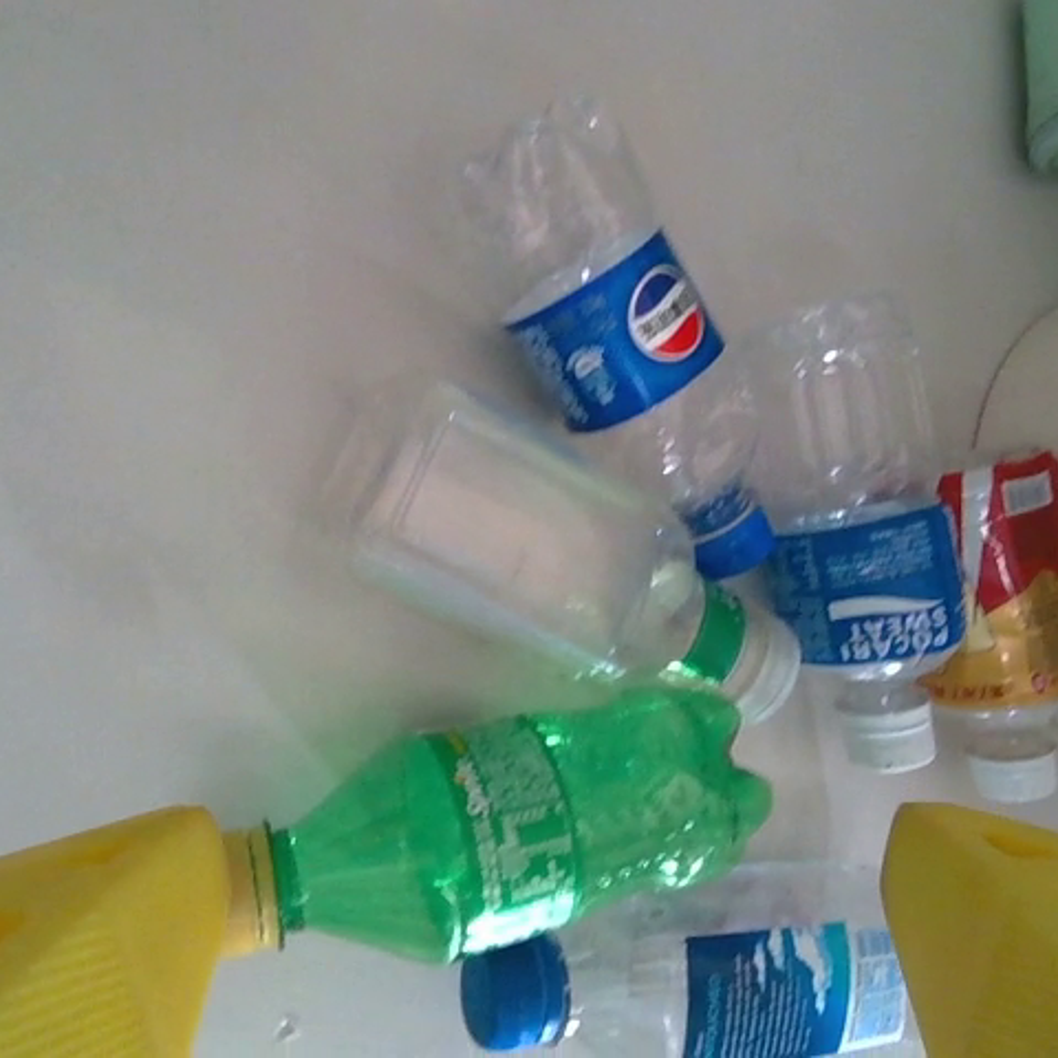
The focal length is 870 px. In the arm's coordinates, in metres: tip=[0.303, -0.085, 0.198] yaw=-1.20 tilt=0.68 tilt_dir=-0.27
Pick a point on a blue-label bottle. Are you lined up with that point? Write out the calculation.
Blue-label bottle: at (858, 552)
Where the gripper would land if lowered straight down: (285, 694)
Error right in the picture ≈ 0.169 m
Error up in the picture ≈ 0.040 m
Picture right, in the arm's axes = (cos(yaw), sin(yaw)) = (cos(-1.20), sin(-1.20)) = (0.362, -0.932)
Picture up, in the arm's axes = (-sin(yaw), cos(yaw)) = (0.932, 0.362)
Move = error right × picture right + error up × picture up = 0.169 × (0.362, -0.932) + 0.040 × (0.932, 0.362) = (0.098, -0.143) m
Goal = tip + move = (0.303, -0.085) + (0.098, -0.143) = (0.401, -0.228) m
Distance to move = √(0.098² + (-0.143)²) = 0.173 m
Lined up (within 0.02 m)? 0.173 ≥ 0.02, so no
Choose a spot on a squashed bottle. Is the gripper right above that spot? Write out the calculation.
Squashed bottle: at (516, 541)
Where the gripper would land if lowered straight down: (285, 694)
Error right in the picture ≈ 0.050 m
Error up in the picture ≈ 0.043 m
Picture right, in the arm's axes = (cos(yaw), sin(yaw)) = (cos(-1.20), sin(-1.20)) = (0.362, -0.932)
Picture up, in the arm's axes = (-sin(yaw), cos(yaw)) = (0.932, 0.362)
Move = error right × picture right + error up × picture up = 0.050 × (0.362, -0.932) + 0.043 × (0.932, 0.362) = (0.058, -0.031) m
Goal = tip + move = (0.303, -0.085) + (0.058, -0.031) = (0.361, -0.116) m
Distance to move = √(0.058² + (-0.031)²) = 0.066 m
Lined up (within 0.02 m)? 0.066 ≥ 0.02, so no
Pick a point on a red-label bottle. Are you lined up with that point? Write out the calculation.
Red-label bottle: at (1001, 596)
Where the gripper would land if lowered straight down: (285, 694)
Error right in the picture ≈ 0.238 m
Error up in the picture ≈ 0.025 m
Picture right, in the arm's axes = (cos(yaw), sin(yaw)) = (cos(-1.20), sin(-1.20)) = (0.362, -0.932)
Picture up, in the arm's axes = (-sin(yaw), cos(yaw)) = (0.932, 0.362)
Move = error right × picture right + error up × picture up = 0.238 × (0.362, -0.932) + 0.025 × (0.932, 0.362) = (0.109, -0.213) m
Goal = tip + move = (0.303, -0.085) + (0.109, -0.213) = (0.412, -0.298) m
Distance to move = √(0.109² + (-0.213)²) = 0.239 m
Lined up (within 0.02 m)? 0.239 ≥ 0.02, so no
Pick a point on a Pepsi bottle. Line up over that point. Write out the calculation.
Pepsi bottle: at (616, 331)
Where the gripper would land if lowered straight down: (285, 694)
Error right in the picture ≈ 0.082 m
Error up in the picture ≈ 0.102 m
Picture right, in the arm's axes = (cos(yaw), sin(yaw)) = (cos(-1.20), sin(-1.20)) = (0.362, -0.932)
Picture up, in the arm's axes = (-sin(yaw), cos(yaw)) = (0.932, 0.362)
Move = error right × picture right + error up × picture up = 0.082 × (0.362, -0.932) + 0.102 × (0.932, 0.362) = (0.125, -0.040) m
Goal = tip + move = (0.303, -0.085) + (0.125, -0.040) = (0.428, -0.125) m
Distance to move = √(0.125² + (-0.040)²) = 0.131 m
Lined up before moving (within 0.02 m)? 0.131 ≥ 0.02, so no
